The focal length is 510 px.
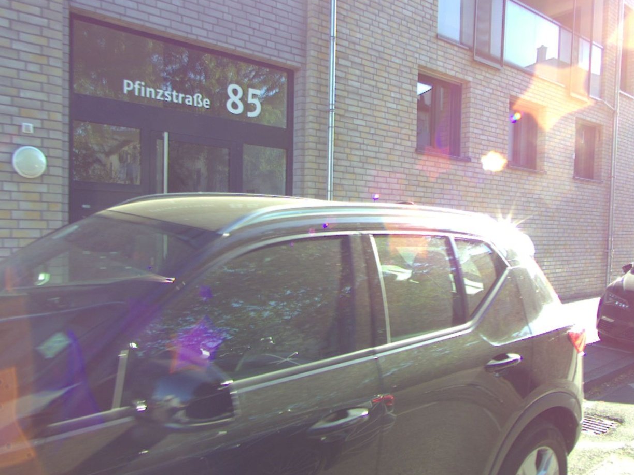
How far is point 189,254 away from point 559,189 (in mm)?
11012

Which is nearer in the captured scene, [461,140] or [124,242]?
[124,242]

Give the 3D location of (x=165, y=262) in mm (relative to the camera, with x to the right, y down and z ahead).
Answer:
(-452, 73, 1492)

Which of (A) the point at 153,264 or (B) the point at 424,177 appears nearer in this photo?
(A) the point at 153,264

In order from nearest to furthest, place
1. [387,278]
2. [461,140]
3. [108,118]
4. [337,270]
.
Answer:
[387,278]
[337,270]
[108,118]
[461,140]

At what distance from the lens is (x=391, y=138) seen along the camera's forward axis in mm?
7620

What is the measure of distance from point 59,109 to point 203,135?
1.63 meters

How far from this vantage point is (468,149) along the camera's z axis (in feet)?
29.5

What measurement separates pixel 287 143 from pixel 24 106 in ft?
10.3

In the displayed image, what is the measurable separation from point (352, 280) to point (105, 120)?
3426 mm

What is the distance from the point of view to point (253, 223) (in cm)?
160

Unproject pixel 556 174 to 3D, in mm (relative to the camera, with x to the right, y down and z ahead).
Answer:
(4784, -1206, 10946)

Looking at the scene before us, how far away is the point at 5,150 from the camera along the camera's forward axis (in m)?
4.25

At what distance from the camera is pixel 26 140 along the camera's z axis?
173 inches

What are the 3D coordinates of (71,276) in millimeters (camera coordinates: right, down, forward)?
(-750, 116, 1504)

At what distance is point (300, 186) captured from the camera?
6.63m

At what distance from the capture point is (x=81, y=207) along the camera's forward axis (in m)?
4.90

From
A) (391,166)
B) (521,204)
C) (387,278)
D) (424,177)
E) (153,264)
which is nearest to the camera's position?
(153,264)

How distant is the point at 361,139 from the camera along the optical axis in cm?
719

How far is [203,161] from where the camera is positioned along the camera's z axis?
9.11 meters

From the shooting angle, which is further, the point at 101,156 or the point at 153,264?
the point at 101,156

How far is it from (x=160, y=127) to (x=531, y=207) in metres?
7.59

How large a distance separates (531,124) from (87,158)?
8.50 m
